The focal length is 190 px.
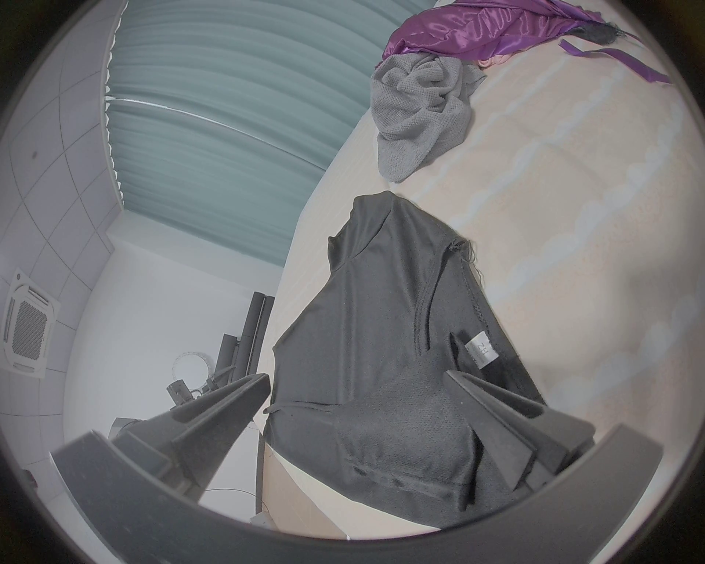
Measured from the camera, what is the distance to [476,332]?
114 millimetres

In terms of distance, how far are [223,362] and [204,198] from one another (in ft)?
5.878

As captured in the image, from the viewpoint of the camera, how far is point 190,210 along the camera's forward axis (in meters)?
1.657

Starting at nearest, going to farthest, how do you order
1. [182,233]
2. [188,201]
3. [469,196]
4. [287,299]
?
[469,196] < [287,299] < [188,201] < [182,233]

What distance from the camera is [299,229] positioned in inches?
43.95

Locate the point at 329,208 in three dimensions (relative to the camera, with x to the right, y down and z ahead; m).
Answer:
(-0.073, -0.244, 0.608)

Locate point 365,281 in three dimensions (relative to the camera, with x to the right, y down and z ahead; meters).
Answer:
(0.018, -0.001, 0.257)

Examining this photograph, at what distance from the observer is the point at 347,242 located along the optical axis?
1.169ft

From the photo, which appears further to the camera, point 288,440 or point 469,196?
point 288,440

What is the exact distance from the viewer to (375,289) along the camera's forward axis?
230mm

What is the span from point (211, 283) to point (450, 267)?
2625 mm

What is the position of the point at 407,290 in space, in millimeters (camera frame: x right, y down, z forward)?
(53, 8, 177)

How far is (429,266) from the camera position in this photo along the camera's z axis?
0.168 metres

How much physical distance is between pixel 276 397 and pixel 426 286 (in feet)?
1.695

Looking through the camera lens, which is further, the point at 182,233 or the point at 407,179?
the point at 182,233

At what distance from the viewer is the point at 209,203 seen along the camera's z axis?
1.640 metres

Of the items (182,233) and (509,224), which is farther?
(182,233)

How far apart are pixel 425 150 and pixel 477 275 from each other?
6.49 inches

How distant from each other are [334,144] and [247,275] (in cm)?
182.3

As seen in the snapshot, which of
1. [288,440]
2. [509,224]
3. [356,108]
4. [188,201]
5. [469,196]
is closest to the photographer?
[509,224]

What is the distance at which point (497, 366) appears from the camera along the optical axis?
0.093 m

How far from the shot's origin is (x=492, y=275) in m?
0.117

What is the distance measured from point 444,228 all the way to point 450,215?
0.018 m
